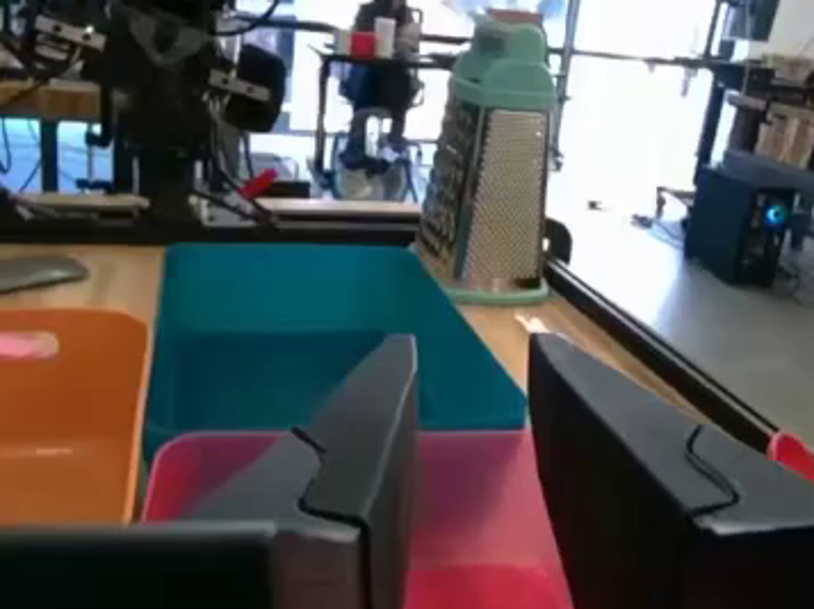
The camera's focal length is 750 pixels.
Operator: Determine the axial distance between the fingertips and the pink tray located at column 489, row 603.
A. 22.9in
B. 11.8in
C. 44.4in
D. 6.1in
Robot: D. 6.1in
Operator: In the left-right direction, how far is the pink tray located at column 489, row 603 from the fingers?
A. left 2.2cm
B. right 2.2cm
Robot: B. right 2.2cm
